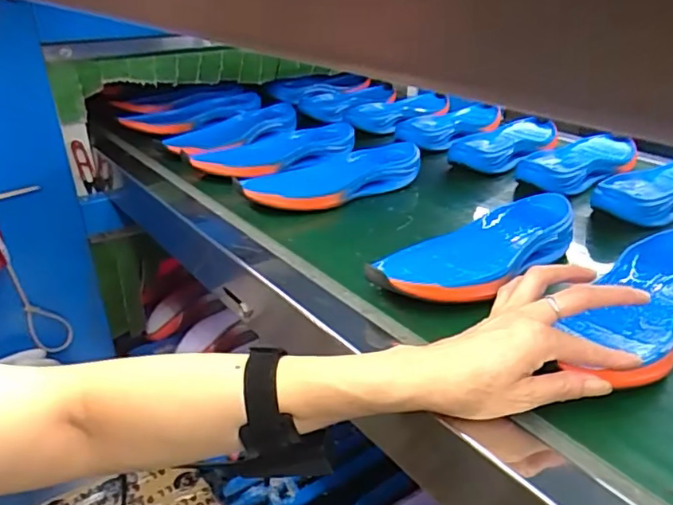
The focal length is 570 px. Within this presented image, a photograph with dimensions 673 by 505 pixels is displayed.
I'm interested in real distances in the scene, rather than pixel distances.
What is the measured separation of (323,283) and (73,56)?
653 mm

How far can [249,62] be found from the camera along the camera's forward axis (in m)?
1.011

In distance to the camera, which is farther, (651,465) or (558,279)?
(558,279)

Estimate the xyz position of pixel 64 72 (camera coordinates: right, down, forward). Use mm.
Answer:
(-415, -276, 902)

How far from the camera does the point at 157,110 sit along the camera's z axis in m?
1.083

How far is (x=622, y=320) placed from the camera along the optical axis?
1.461ft

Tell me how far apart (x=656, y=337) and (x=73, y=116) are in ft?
2.898

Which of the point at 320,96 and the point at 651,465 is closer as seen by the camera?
the point at 651,465

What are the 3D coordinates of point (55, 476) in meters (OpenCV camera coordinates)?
(-0.166, 0.133, 0.350)

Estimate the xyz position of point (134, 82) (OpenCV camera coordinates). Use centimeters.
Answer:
(-33.7, -28.6, 98.2)

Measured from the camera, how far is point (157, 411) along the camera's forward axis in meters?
0.359

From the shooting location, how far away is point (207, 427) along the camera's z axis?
0.364 m

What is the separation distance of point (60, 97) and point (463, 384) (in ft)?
2.731

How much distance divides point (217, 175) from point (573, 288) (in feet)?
1.808

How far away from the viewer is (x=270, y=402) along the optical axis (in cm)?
37.0

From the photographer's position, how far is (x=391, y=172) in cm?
76.4

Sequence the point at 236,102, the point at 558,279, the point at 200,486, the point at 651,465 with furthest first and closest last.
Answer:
the point at 236,102, the point at 200,486, the point at 558,279, the point at 651,465

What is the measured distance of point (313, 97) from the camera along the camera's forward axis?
1104 mm

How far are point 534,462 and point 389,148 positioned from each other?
0.510 m

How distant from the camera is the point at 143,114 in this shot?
1.061 m

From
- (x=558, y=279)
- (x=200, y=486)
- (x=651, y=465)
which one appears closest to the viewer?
(x=651, y=465)

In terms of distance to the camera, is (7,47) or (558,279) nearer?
(558,279)

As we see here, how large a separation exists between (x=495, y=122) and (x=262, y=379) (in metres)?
0.772
